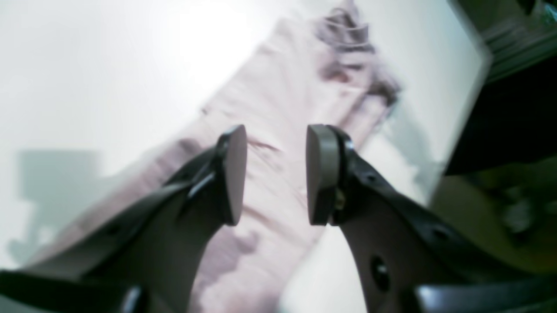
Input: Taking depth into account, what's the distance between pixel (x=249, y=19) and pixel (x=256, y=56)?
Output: Measured point to point, pixel (x=249, y=19) and pixel (x=256, y=56) are 4.3 centimetres apart.
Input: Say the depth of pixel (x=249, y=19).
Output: The distance from the camera to pixel (x=249, y=19) is 25.5 centimetres.
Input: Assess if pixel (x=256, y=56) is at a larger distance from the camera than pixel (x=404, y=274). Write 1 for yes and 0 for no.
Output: 1
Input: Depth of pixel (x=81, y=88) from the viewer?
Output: The distance from the camera to pixel (x=81, y=88) is 17.3 centimetres.
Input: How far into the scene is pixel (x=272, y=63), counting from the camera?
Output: Relative to the camera, pixel (x=272, y=63) sits at a depth of 26.2 centimetres.
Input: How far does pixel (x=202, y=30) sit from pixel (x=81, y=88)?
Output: Straight-line distance, pixel (x=81, y=88) to pixel (x=202, y=30): 11.5 centimetres.
